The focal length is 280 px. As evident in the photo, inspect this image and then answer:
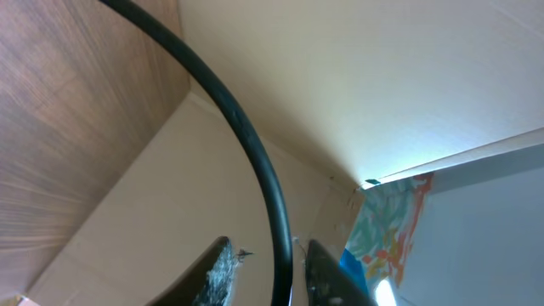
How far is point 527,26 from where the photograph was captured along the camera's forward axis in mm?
352

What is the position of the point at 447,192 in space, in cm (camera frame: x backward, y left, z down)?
(-261.8, -167.7, 37.0)

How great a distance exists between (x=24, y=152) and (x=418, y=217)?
3022 millimetres

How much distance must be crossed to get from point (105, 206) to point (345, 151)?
2.541ft

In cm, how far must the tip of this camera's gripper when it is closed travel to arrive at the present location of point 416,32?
46.2

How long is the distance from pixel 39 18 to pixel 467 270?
2691 millimetres

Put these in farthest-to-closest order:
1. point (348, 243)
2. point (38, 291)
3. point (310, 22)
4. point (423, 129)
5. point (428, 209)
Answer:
point (428, 209) > point (348, 243) > point (38, 291) > point (423, 129) > point (310, 22)

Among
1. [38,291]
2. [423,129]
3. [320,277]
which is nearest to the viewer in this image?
[320,277]

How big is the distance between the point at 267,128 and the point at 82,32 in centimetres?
61.9

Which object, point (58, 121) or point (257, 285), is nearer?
point (58, 121)

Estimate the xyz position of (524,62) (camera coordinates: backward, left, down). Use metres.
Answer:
(-0.390, -0.361, -0.131)

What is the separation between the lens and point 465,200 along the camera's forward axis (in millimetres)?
2391

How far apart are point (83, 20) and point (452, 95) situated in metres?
0.65

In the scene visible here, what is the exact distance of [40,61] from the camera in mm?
418

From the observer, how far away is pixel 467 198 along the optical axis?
7.849 feet

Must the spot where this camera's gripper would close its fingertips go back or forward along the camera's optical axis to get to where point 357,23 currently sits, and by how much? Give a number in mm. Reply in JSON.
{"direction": "forward", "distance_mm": 372}

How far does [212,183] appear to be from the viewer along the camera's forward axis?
3.130 feet

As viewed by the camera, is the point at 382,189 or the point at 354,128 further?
the point at 382,189

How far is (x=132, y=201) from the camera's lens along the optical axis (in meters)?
0.89

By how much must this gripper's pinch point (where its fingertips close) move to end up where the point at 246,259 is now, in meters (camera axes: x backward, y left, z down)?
(-0.808, 0.086, 0.314)

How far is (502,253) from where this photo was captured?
75.18 inches

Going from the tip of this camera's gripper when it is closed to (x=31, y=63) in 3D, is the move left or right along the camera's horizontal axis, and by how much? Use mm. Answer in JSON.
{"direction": "left", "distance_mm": 358}

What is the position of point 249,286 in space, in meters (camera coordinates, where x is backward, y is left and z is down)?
(-0.882, 0.074, 0.424)

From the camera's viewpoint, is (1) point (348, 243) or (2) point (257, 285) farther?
(1) point (348, 243)

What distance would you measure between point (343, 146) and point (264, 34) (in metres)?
0.41

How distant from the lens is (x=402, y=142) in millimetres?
683

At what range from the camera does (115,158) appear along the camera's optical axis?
79.4 cm
